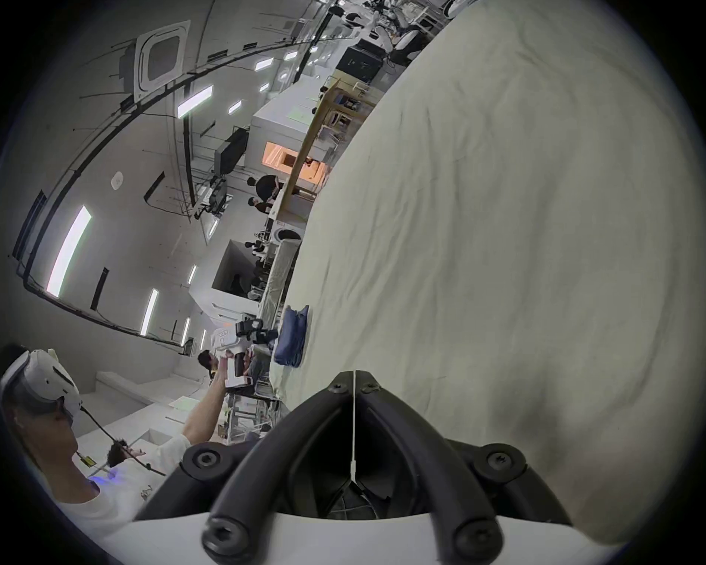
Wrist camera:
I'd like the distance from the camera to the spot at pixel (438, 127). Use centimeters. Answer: 23.0 cm
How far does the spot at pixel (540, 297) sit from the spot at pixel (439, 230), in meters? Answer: 0.117 m
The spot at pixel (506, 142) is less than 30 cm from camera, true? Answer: Yes
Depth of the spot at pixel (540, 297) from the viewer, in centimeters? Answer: 8.7 cm
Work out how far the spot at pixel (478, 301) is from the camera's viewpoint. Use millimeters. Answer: 128 mm
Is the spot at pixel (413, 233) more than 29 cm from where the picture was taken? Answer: No
